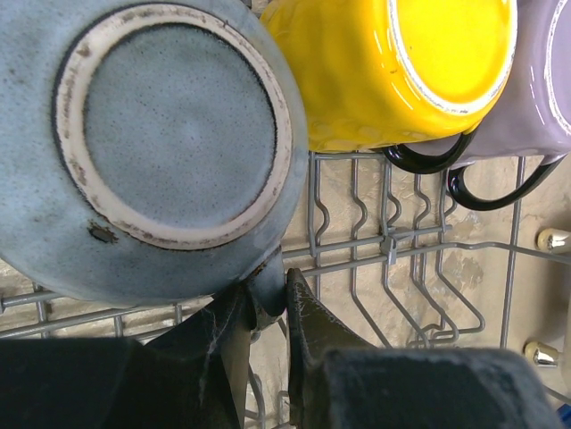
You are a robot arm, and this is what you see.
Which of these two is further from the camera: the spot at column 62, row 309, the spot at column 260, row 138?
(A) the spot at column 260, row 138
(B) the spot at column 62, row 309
B

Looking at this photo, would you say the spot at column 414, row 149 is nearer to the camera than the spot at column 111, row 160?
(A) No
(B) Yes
A

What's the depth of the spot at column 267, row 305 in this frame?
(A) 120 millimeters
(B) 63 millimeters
A

